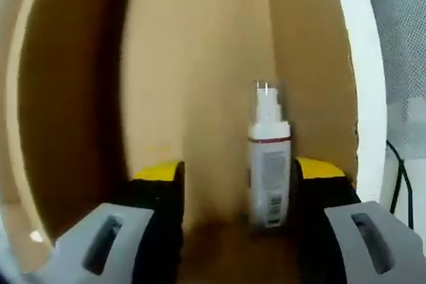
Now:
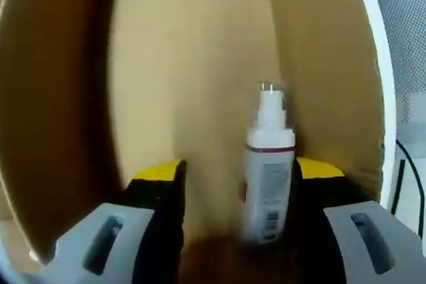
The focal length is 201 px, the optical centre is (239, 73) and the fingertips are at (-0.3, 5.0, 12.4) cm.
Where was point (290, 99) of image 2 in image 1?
[284, 95]
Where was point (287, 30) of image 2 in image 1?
[282, 34]
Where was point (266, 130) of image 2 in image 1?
[264, 123]
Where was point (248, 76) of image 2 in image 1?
[248, 76]
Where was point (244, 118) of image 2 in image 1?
[245, 114]
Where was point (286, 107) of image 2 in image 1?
[281, 102]
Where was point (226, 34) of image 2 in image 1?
[229, 38]
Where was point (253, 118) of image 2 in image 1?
[252, 113]
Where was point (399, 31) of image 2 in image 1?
[397, 36]
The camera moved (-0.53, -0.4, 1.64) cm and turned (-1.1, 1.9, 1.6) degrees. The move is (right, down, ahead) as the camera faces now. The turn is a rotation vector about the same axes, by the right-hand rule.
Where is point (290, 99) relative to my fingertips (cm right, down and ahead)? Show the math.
In image 1: (284, 95)
Lens distortion: small
With the camera's turn undone = (284, 95) rotated by (1.1, -1.9, -1.6) degrees = (278, 90)
Disparity in x = 278 − 290 = -12 px
Pixels from centre = 278 − 239 = 39 px
Depth = (focal length × move right − pixels from centre × move ahead) / disparity = (201 × (-0.53) − 39 × 1.64) / (-12) = (-106.53 − 63.96) / (-12) = -170.49 / (-12) = 14.2 cm
Right of the camera ≈ 3.7 cm
Down from the camera ≈ 2.0 cm
Offset = (right, down, depth) − fingertips = (3.7, 2.0, 14.2) − (-0.3, 5.0, 12.4) = (4.0, -3.0, 1.8) cm
If I closed now, would that point be between the fingertips? no
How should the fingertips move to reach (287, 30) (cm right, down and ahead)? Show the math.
In image 1: (282, 34)
Lens distortion: small
With the camera's turn undone = (282, 34) rotated by (1.1, -1.9, -1.6) degrees = (274, 29)
Disparity in x = 274 − 287 = -13 px
Pixels from centre = 274 − 239 = 35 px
Depth = (focal length × move right − pixels from centre × move ahead) / disparity = (201 × (-0.53) − 35 × 1.64) / (-13) = (-106.53 − 57.4) / (-13) = -163.93 / (-13) = 12.6 cm
Right of the camera = (x − centre x) × depth / focal length = (287 − 239) × 12.6 / 201 = 3.0 cm
Down from the camera = (y − centre y) × depth / focal length = (30 − 73) × 12.6 / 201 = -2.7 cm
Offset = (right, down, depth) − fingertips = (3.0, -2.7, 12.6) − (-0.3, 5.0, 12.4) = (3.3, -7.7, 0.2) cm
If I closed now, would that point be between the fingertips? no
